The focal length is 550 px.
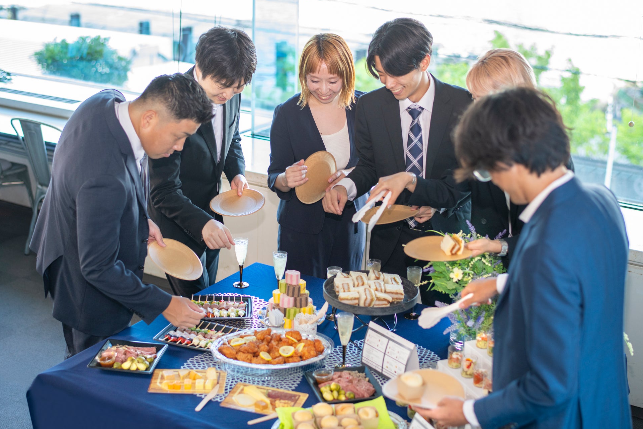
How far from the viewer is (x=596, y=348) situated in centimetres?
111

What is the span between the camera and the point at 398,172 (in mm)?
2429

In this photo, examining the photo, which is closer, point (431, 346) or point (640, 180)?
point (431, 346)

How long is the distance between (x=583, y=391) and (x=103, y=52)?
5.16 m

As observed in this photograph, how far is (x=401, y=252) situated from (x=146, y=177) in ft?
3.73

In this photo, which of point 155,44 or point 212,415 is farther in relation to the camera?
point 155,44

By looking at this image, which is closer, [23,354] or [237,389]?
[237,389]

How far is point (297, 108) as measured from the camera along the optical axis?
258 centimetres

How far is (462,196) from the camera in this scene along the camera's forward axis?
2.27m

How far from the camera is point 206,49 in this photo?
87.9 inches

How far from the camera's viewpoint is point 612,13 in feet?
9.55

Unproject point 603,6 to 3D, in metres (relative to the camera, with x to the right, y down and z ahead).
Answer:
(1.50, -1.11, 2.92)

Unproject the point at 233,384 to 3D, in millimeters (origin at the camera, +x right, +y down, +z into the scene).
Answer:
(-255, 493, 1588)

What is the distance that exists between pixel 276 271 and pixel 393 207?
544 millimetres

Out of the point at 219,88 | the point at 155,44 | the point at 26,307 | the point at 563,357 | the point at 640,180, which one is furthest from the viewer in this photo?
the point at 155,44

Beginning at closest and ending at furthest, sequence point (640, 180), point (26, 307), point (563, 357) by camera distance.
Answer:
1. point (563, 357)
2. point (640, 180)
3. point (26, 307)

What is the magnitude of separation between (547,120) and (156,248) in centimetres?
144

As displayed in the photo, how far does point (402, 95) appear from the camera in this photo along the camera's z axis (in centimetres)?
230

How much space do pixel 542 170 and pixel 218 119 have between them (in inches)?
73.6

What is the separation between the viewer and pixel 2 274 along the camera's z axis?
4.24m

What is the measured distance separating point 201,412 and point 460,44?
8.85 feet

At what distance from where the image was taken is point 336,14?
370 cm

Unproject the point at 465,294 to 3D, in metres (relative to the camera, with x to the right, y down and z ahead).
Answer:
(0.38, 0.21, 1.46)
